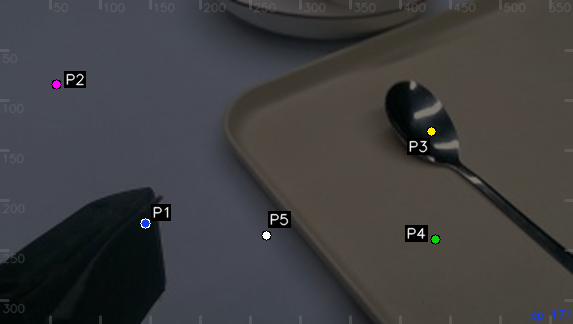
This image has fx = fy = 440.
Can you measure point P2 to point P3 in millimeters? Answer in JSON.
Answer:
{"result_mm": 227}
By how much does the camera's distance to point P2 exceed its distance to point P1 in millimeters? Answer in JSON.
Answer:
{"result_mm": 207}
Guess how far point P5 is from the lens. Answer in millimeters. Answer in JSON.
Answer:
{"result_mm": 201}
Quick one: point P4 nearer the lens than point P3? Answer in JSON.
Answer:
{"result": true}
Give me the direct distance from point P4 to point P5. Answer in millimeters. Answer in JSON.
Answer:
{"result_mm": 76}
